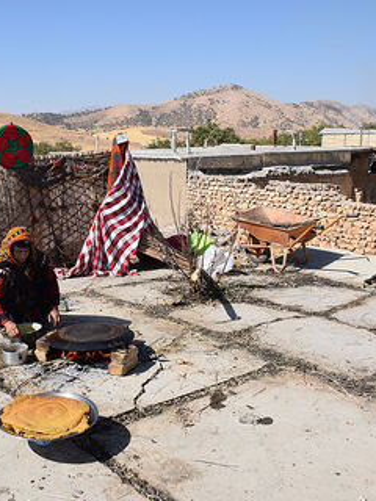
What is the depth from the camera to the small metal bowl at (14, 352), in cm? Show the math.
Edges: (0, 353), (28, 353)
Real size across the view ≈ 24.2 cm
Apparent size = 28 − 0 = 28 px
Focal length ≈ 570 px
Depth = focal length × real size / apparent size = 570 × 24.2 / 28 = 492.6 cm
